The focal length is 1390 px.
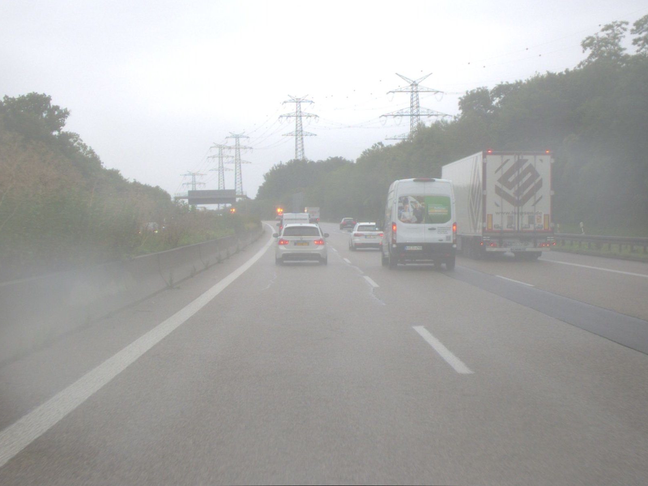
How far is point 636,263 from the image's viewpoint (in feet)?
159

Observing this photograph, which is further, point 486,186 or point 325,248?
point 486,186

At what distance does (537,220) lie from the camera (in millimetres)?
48940

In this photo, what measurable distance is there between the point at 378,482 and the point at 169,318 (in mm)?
13962

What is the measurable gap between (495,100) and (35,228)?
33290 mm

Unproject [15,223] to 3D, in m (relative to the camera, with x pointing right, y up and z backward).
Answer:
(-3.94, 0.25, -17.76)

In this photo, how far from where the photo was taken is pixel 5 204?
1829cm

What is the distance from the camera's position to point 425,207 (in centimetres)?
4024

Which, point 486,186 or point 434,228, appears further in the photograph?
point 486,186

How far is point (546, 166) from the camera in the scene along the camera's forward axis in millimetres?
48842

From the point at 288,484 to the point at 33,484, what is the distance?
150 cm

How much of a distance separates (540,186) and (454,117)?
3.88 m

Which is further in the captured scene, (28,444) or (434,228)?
(434,228)

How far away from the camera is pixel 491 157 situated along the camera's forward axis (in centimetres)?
4899

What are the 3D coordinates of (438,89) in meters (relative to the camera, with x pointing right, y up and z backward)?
(4.02, 5.37, -48.94)

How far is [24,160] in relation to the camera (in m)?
20.2

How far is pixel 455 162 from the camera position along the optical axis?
4921cm

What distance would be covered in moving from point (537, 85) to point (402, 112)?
4.81 meters

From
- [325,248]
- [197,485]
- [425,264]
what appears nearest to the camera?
[197,485]

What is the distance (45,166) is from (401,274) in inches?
1175

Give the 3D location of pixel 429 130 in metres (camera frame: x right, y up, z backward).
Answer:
(3.73, 3.95, -49.12)

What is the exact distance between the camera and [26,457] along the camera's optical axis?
9084 millimetres

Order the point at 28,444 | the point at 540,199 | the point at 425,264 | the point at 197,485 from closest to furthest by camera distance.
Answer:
the point at 197,485, the point at 28,444, the point at 425,264, the point at 540,199
